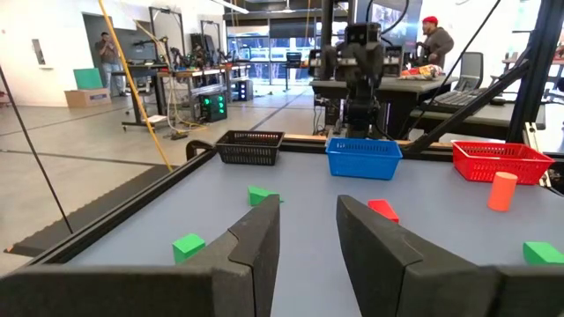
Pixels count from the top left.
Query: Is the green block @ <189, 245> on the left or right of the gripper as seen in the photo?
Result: Left
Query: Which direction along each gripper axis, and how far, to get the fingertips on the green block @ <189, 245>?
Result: 126 mm to the left, 157 mm down, 191 mm forward
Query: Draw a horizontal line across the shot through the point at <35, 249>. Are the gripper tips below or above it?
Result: Above
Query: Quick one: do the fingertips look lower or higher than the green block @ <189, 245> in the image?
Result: Higher
